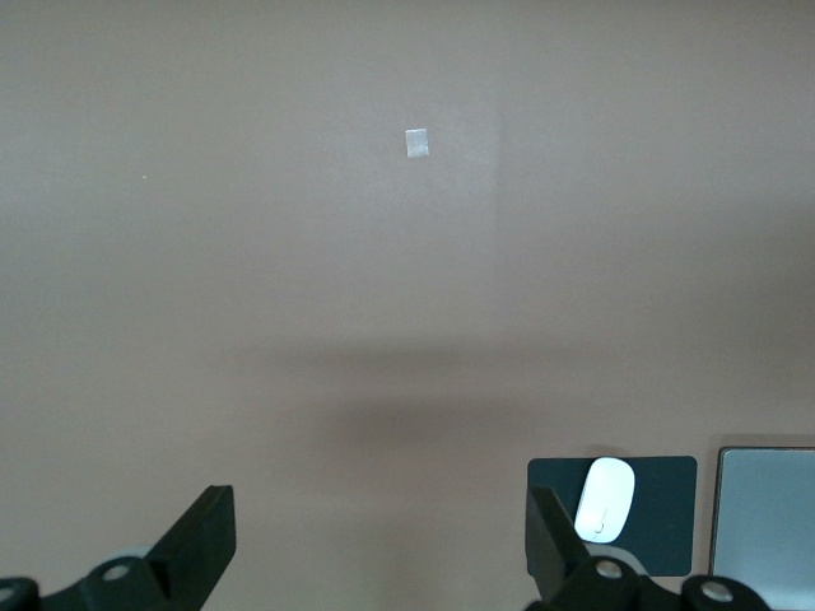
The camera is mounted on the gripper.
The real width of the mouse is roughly 2 in.
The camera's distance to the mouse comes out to 23 in.
